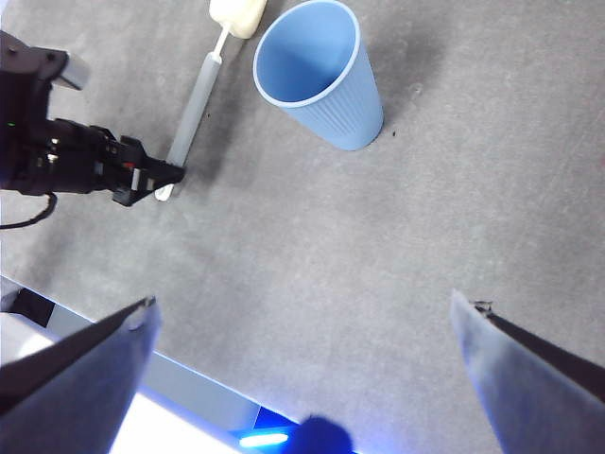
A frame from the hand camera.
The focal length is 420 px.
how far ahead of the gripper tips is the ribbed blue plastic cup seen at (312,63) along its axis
approximately 266 millimetres
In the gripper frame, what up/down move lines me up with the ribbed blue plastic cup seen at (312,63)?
69 millimetres up
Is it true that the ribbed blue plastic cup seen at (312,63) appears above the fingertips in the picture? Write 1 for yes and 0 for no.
1
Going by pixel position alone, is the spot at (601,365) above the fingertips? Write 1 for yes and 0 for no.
0
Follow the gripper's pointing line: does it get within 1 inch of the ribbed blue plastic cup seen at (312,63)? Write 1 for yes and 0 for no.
0
